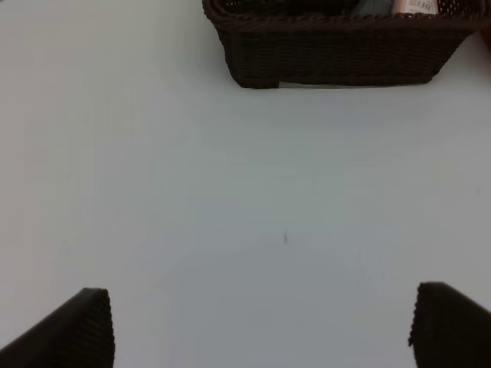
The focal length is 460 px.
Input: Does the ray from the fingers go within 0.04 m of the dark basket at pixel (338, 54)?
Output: no
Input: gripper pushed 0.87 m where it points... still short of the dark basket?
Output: no
